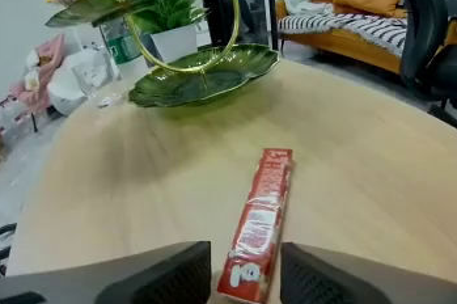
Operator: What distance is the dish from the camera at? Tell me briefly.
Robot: Depth: 34 centimeters.
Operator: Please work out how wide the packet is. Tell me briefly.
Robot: Something like 3 centimeters.
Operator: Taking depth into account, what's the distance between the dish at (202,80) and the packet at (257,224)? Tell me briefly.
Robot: Roughly 28 centimeters in a straight line.
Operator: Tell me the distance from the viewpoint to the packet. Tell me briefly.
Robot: It's about 12 centimeters away.
